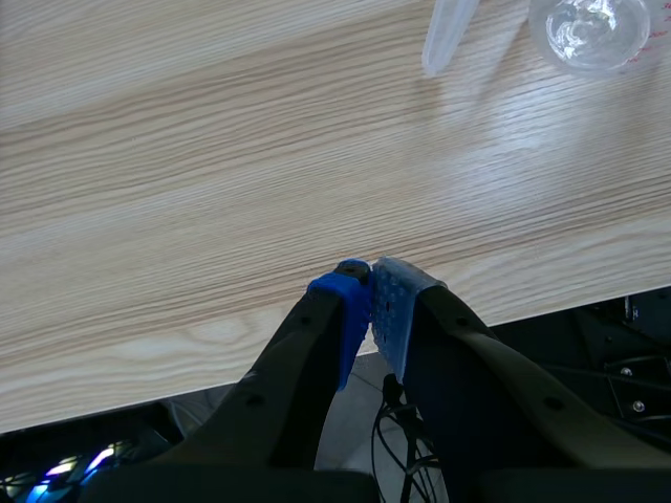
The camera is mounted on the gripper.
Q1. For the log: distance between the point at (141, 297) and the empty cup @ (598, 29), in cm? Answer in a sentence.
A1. The empty cup @ (598, 29) lies at a distance from the point at (141, 297) of about 30.1 centimeters.

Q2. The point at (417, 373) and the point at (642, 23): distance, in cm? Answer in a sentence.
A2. Between the point at (417, 373) and the point at (642, 23), the distance is 24.9 centimeters.

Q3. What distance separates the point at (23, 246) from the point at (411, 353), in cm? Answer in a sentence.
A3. The point at (23, 246) and the point at (411, 353) are 27.3 centimeters apart.

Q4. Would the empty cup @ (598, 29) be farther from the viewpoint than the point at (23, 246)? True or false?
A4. False.

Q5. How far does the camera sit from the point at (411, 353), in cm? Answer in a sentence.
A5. Measured from the camera, the point at (411, 353) is 10.3 centimeters away.

